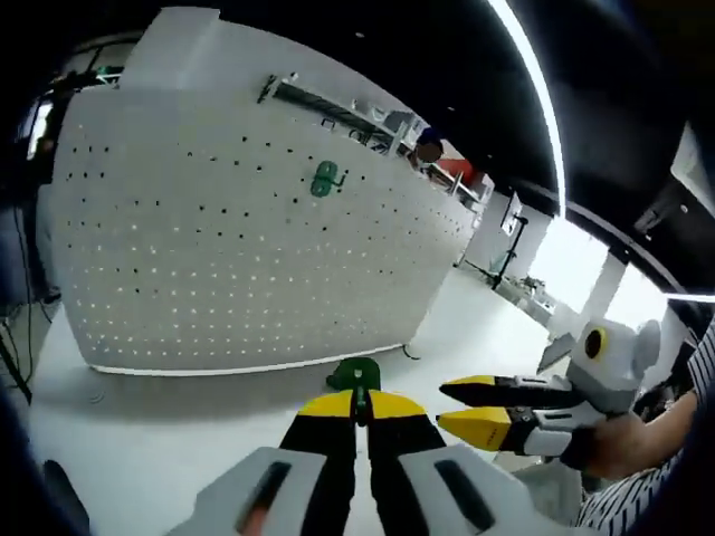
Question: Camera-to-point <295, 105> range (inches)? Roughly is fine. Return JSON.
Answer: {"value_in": 83}

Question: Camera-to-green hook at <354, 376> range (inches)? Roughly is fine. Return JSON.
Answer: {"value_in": 5}

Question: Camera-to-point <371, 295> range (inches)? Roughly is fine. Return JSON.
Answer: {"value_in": 16}

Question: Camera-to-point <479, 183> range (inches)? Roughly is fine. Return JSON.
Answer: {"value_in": 161}

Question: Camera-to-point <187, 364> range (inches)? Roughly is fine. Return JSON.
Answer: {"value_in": 11}

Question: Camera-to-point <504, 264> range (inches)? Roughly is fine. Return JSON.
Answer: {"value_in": 74}

